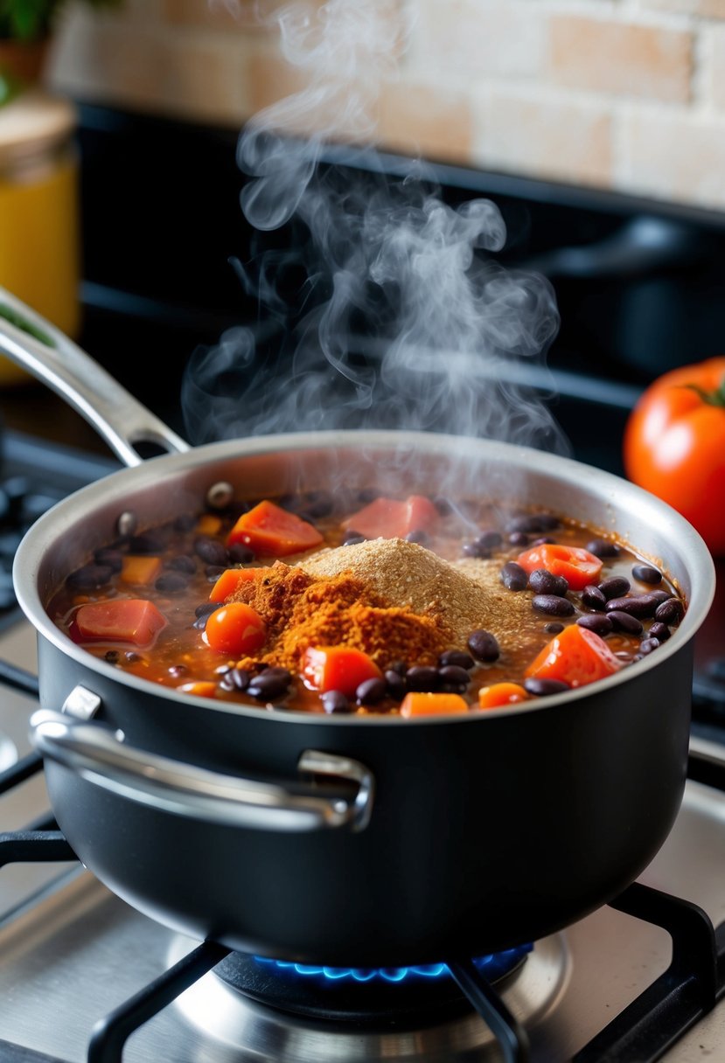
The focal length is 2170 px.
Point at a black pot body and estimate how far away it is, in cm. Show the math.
Location: (439, 779)
Opposite edges: (45, 705), (684, 768)
Size in the image = √((684 - 45)² + (768 - 705)²) = 642 px
True size ≈ 19.9 cm
Distance = focal length · true size / size in the image = 2170 · 19.9 / 642 = 67.3 cm
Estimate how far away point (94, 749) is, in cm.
64.3
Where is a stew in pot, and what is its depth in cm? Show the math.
Location: (368, 603)
Opposite edges: (53, 603), (682, 607)
Size in the image = √((682 - 53)² + (607 - 603)²) = 629 px
True size ≈ 22.7 cm
Distance = focal length · true size / size in the image = 2170 · 22.7 / 629 = 78.3 cm
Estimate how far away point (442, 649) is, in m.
0.742
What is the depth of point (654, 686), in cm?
68.2
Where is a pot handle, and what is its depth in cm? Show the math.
Location: (203, 782)
Opposite edges: (34, 744), (369, 815)
Size in the image = √((369 - 34)² + (815 - 744)²) = 342 px
True size ≈ 10.0 cm
Distance = focal length · true size / size in the image = 2170 · 10.0 / 342 = 63.5 cm
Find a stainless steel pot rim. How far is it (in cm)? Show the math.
Location: (369, 441)
Opposite edges: (18, 552), (709, 557)
Size in the image = √((709 - 18)² + (557 - 552)²) = 691 px
True size ≈ 25.7 cm
Distance = focal length · true size / size in the image = 2170 · 25.7 / 691 = 80.7 cm
